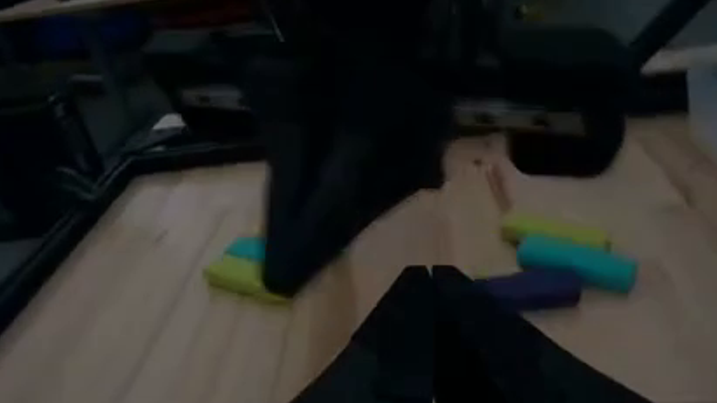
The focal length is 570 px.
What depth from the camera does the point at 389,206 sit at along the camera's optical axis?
0.697 feet

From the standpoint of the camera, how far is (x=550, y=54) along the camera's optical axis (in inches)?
6.82

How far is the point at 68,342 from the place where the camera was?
16.17 inches

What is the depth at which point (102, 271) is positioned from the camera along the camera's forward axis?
0.486 metres

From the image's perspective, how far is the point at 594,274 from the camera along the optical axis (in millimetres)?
361

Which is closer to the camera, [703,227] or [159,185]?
[703,227]

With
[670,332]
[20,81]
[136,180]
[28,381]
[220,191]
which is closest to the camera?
[670,332]

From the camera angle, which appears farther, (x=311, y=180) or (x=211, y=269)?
(x=211, y=269)

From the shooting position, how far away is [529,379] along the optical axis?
0.063m

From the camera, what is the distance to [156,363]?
0.377 metres

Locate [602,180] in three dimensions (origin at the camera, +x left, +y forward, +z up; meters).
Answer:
(-0.210, 0.476, 0.018)

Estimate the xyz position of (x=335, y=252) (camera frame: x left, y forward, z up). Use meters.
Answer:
(0.008, 0.192, -0.017)

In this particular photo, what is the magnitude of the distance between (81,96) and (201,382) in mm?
3548

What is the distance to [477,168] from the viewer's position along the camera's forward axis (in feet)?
1.739

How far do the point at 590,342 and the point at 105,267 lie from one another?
38.9 cm

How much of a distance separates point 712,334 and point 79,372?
0.398 meters

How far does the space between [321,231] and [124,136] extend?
3.062 m

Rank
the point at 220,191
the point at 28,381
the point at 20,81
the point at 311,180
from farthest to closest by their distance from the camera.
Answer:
the point at 20,81, the point at 220,191, the point at 28,381, the point at 311,180

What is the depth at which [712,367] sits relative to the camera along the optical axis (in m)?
0.298

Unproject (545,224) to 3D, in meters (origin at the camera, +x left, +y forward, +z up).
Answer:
(-0.138, 0.413, -0.017)

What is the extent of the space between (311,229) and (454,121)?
0.216ft

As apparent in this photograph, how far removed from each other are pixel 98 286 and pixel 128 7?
2.530m
